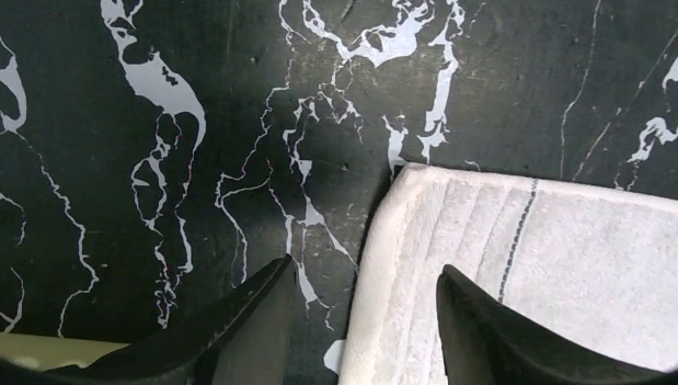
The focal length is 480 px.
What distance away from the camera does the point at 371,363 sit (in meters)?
0.215

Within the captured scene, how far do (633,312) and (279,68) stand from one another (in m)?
0.217

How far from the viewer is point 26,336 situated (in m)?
0.179

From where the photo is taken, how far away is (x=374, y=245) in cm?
19.6

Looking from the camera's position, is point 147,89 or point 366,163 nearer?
point 147,89

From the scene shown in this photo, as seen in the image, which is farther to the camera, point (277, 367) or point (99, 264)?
point (99, 264)

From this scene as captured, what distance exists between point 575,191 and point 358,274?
10.6 cm

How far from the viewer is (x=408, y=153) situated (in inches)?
7.39

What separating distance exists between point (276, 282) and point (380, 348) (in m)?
0.109

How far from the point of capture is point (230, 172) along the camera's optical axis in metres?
0.177

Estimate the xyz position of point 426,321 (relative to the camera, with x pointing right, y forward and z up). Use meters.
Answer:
(0.041, 0.214, -0.060)

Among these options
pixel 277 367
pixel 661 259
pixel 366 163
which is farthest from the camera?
pixel 661 259

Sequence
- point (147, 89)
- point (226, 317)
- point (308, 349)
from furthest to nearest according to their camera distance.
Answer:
point (308, 349), point (147, 89), point (226, 317)

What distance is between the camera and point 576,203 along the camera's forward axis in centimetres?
21.1

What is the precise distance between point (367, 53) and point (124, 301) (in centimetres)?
13.1

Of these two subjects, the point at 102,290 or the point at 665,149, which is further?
the point at 665,149

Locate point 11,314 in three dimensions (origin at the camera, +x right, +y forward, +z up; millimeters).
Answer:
(-119, 177, -44)

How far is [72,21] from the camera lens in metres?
0.154

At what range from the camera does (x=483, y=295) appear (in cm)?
10.9

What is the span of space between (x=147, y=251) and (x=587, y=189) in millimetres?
189

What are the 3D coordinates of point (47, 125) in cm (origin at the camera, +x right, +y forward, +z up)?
(-9.5, 16.1, 2.2)

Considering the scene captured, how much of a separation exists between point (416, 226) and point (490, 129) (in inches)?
1.96

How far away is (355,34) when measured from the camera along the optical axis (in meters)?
0.171
